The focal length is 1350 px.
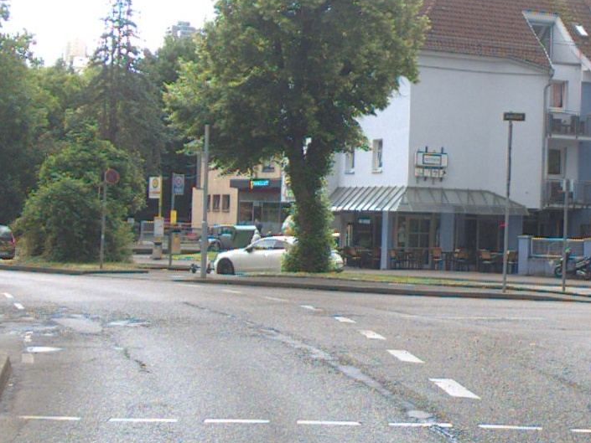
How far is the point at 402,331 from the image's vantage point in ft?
65.2

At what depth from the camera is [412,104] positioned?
185 ft

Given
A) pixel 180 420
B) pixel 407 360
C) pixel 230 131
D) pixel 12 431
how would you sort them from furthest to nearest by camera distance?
1. pixel 230 131
2. pixel 407 360
3. pixel 180 420
4. pixel 12 431

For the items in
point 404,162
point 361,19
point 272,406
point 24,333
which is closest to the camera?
point 272,406

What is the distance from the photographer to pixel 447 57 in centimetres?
5666

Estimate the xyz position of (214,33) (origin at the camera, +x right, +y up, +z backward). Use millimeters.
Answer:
(-2122, 4701, -35696)

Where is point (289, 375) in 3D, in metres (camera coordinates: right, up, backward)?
(-0.06, -1.46, -13.43)

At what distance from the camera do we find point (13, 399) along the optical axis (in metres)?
11.5

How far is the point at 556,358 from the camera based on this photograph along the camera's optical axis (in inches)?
636

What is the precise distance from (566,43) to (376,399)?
2028 inches

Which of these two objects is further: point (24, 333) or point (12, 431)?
point (24, 333)

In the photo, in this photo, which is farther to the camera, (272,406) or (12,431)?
(272,406)

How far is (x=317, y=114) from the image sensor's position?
3857 cm

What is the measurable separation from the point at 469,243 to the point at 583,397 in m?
53.3

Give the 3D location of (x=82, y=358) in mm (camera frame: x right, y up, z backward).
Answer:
(-2325, -1437, -15066)

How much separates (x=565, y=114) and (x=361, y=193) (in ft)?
32.0

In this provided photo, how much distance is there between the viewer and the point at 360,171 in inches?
2385

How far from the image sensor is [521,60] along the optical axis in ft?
188

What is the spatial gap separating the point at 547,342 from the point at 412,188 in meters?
37.8

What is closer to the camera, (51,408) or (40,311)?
(51,408)

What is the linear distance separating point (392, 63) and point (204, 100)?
7551mm

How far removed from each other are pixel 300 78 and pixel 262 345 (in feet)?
69.5

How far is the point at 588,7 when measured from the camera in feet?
207
